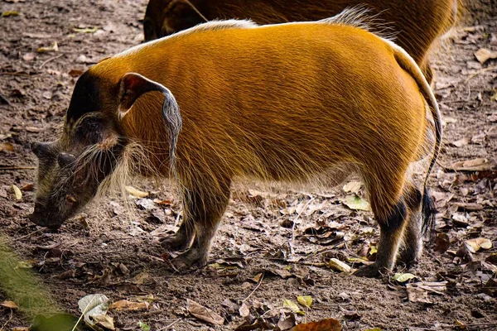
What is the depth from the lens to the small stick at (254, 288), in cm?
690.2
